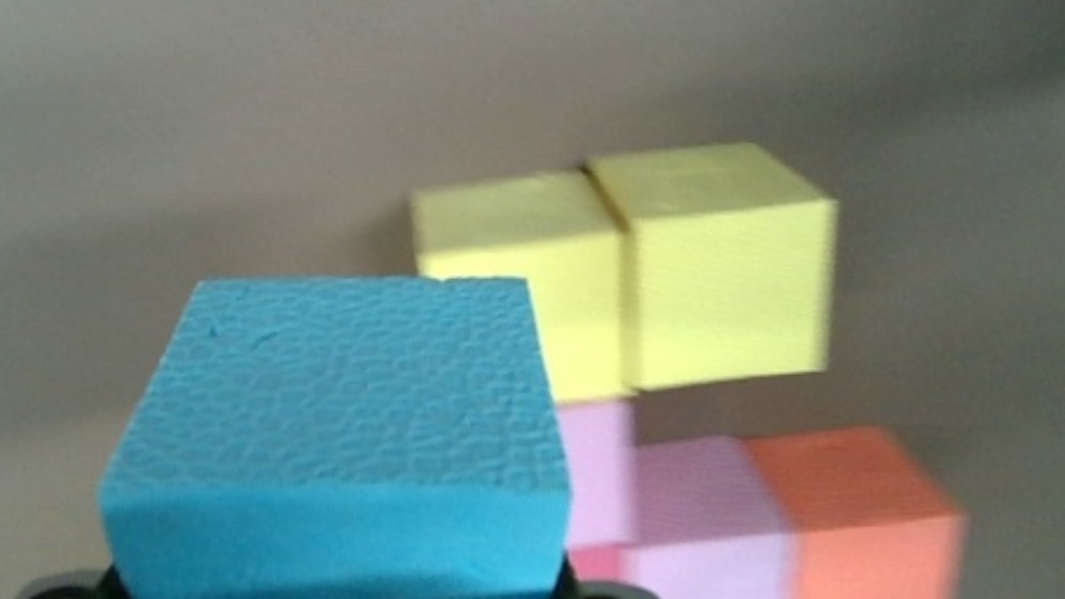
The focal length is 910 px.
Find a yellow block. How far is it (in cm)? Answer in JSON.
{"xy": [729, 246], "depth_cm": 27.2}
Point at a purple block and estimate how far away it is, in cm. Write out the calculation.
Pixel: (715, 551)
Edge pixels: (637, 544), (794, 544)
Size in the image = 794 − 637 = 157 px
True size ≈ 5.7 cm
Depth = focal length × true size ÷ size in the image = 910 × 5.7 ÷ 157 = 33.0 cm
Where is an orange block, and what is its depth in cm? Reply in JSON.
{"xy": [881, 534], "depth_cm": 32.4}
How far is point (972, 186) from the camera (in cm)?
33.7
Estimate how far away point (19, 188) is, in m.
0.323
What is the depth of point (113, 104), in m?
0.313
